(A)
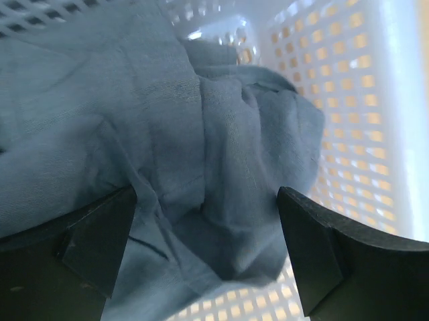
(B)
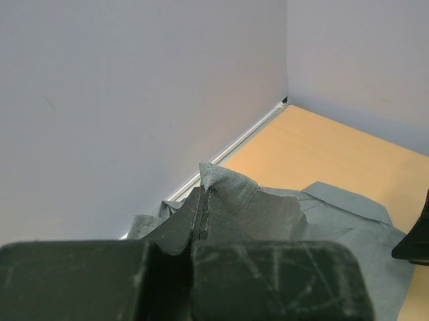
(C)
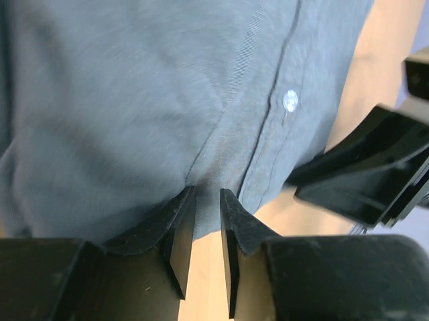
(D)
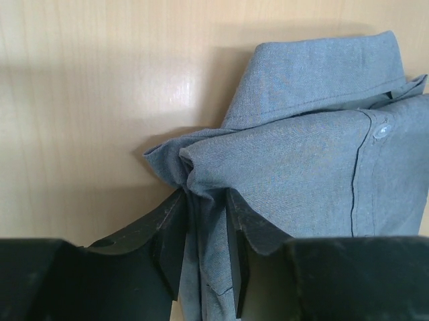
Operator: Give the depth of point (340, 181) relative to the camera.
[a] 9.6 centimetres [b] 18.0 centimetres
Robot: [b] 18.0 centimetres
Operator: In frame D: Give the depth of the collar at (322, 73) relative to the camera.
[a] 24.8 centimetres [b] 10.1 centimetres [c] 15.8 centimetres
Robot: [c] 15.8 centimetres
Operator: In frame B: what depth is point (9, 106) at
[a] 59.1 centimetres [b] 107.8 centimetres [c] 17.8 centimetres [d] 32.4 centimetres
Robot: [d] 32.4 centimetres
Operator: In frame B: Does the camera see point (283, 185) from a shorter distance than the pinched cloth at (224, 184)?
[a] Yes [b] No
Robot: [b] No
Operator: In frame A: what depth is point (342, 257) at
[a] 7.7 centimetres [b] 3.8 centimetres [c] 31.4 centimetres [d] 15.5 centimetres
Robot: [a] 7.7 centimetres
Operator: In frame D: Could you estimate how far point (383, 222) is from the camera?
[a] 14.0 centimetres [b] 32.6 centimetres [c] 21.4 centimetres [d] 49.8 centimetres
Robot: [c] 21.4 centimetres
